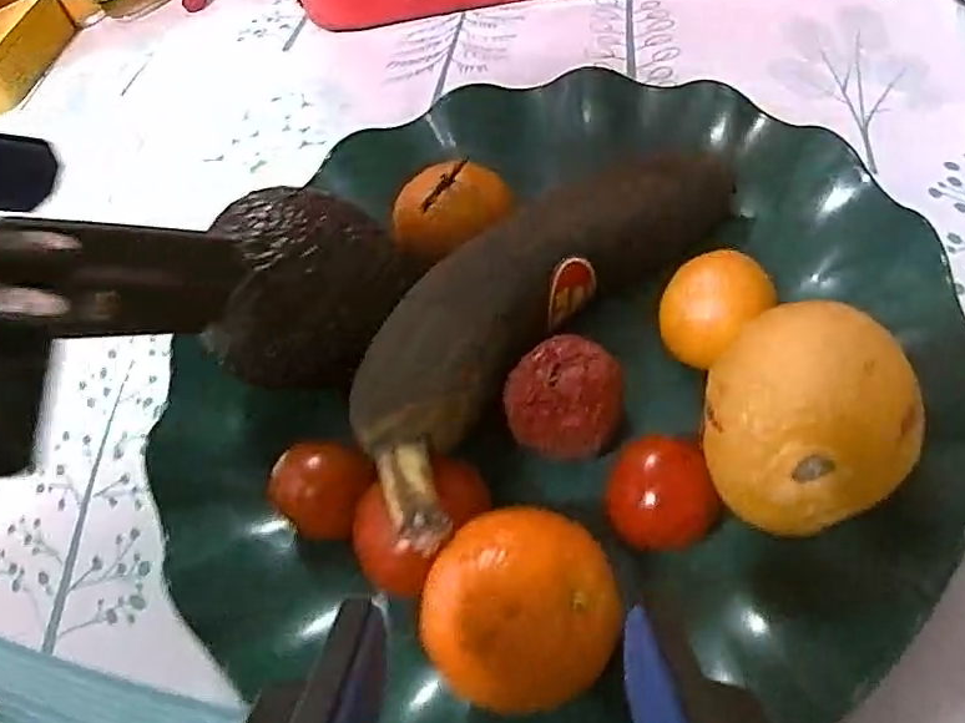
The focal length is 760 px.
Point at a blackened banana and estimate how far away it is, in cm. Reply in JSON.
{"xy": [540, 288], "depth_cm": 20.1}
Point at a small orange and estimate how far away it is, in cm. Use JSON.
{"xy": [521, 606], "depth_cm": 15.1}
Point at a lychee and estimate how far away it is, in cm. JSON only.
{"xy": [561, 397], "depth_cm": 18.5}
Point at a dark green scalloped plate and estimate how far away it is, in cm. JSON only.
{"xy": [864, 213], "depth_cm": 20.6}
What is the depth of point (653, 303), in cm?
22.2
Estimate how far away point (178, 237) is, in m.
0.121
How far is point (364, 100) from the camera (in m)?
0.320
